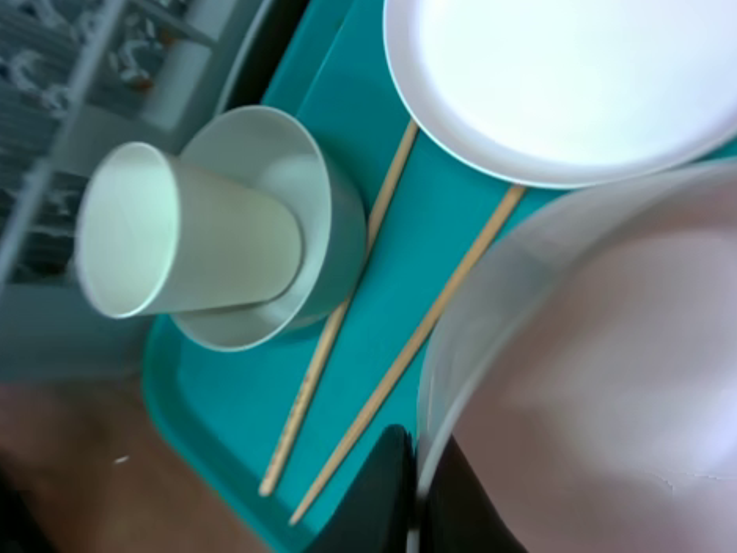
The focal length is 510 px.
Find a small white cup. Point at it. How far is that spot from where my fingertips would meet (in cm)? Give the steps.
Where the fingertips would meet: at (413, 455), depth ≈ 9.5 cm
Small white cup: at (190, 247), depth ≈ 20.8 cm
Forward = object depth − fingertip depth = 20.8 − 9.5 = 11.3 cm
Right of the fingertips ≈ -9.1 cm
Down from the fingertips ≈ -4.3 cm
Straight-line distance = √(forward² + right² + down²) = √(11.3² + (-9.1)² + (-4.3)²) = 15.1 cm
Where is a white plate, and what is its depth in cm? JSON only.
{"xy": [579, 87], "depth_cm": 22.7}
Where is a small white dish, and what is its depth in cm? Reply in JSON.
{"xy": [256, 146], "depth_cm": 27.1}
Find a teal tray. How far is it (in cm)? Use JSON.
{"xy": [219, 396], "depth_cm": 30.8}
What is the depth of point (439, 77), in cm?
25.0
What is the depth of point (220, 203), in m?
0.225
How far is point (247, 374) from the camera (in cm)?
30.0
